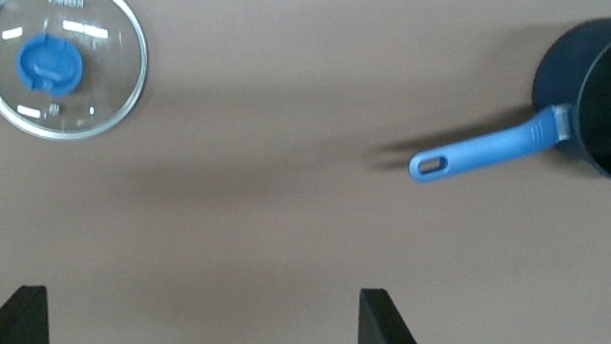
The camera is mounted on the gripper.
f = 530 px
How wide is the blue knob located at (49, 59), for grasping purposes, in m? roughly 0.064 m
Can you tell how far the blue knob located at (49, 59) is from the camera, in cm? roughly 51.1 cm
